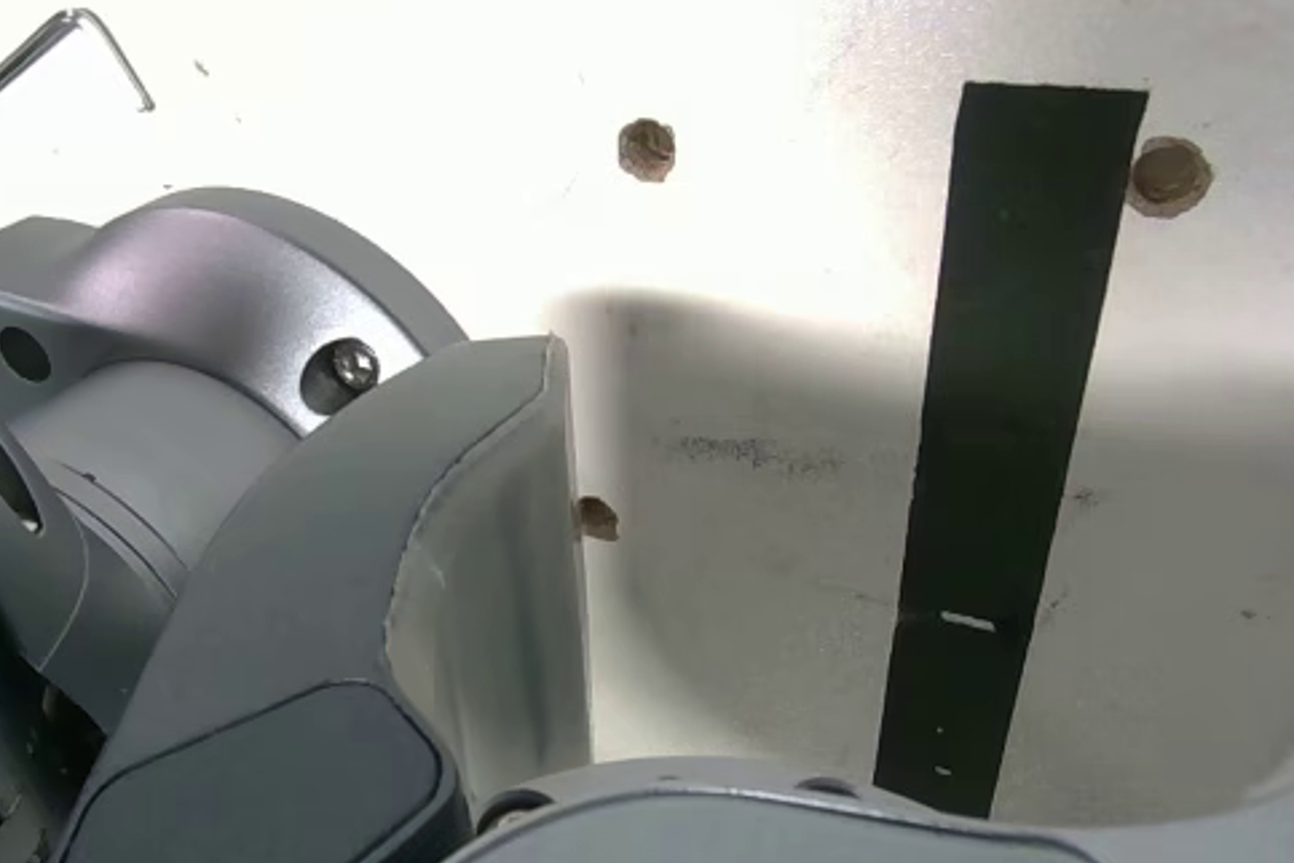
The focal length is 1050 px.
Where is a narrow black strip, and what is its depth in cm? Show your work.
Pixel: (1040, 154)
Endpoints: (923, 426), (1067, 456)
Apparent size = sqrt((1067 - 923)^2 + (456 - 426)^2) = 147 px
Actual size ≈ 1.9 cm
Depth = focal length * actual size / apparent size = 1050 * 1.9 / 147 = 13.6 cm
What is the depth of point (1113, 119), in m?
0.120
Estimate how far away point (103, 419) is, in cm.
15.7
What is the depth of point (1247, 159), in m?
0.116
